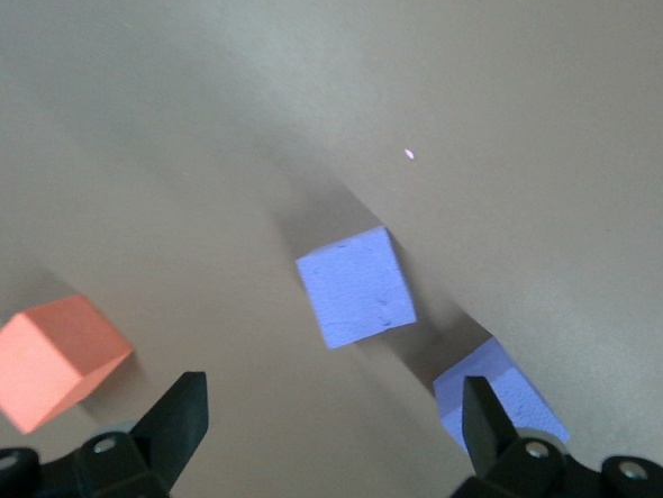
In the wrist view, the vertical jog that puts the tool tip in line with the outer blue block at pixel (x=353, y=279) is 0.024 m up.
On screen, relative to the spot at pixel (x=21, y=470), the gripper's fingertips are higher.
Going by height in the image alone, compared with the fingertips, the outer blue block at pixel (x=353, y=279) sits higher.
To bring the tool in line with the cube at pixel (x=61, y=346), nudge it left.
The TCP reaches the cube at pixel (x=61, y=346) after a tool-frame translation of 0.198 m left, 0.028 m down and 0.131 m forward.
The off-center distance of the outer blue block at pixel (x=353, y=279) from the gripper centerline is 0.004 m right.
